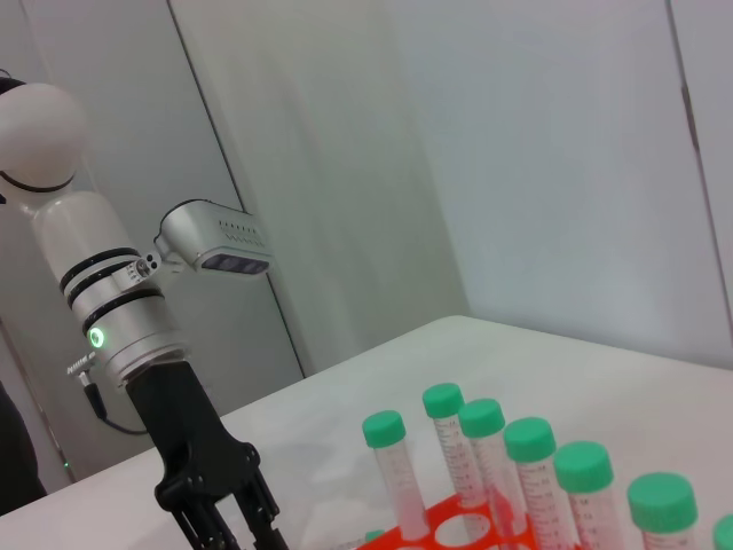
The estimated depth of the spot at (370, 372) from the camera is 0.82 meters.
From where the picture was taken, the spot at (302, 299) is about 1.79 meters away.
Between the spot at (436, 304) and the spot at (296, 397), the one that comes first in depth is the spot at (296, 397).
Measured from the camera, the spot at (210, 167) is 1.90 meters away.
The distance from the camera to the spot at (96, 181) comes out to 1.82 meters.
